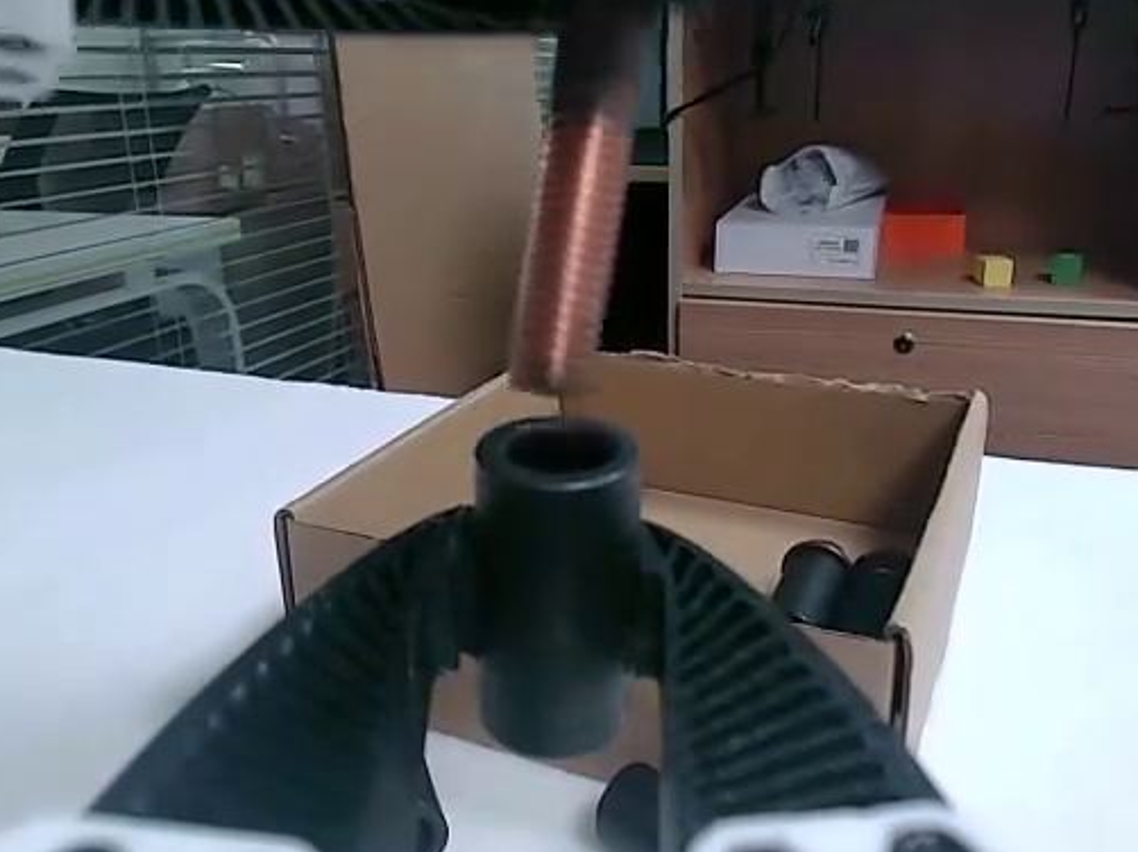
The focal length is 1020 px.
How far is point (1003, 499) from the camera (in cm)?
44.0
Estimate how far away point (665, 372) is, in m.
0.434
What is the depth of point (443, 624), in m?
0.124
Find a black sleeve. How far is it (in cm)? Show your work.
Pixel: (556, 608)
Opposite edges: (561, 418), (561, 757)
Apparent size = 757 − 418 = 339 px
Physical size ≈ 4.5 cm
Distance from the camera = focal length × physical size ÷ apparent size = 1020 × 4.5 ÷ 339 = 13.5 cm
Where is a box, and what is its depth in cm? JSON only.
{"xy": [907, 506], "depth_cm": 41.5}
